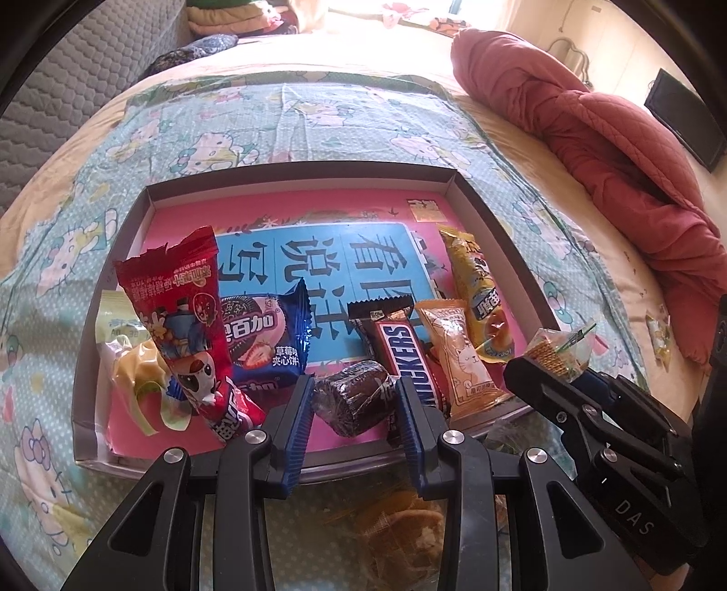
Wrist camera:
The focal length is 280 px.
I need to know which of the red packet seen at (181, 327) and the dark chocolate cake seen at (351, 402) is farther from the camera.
The dark chocolate cake
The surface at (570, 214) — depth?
33.7 centimeters
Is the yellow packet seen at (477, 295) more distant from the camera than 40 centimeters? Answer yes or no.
No
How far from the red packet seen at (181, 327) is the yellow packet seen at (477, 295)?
16.4 centimeters
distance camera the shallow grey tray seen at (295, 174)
22.3 centimeters
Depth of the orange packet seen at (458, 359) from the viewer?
14.1 centimeters
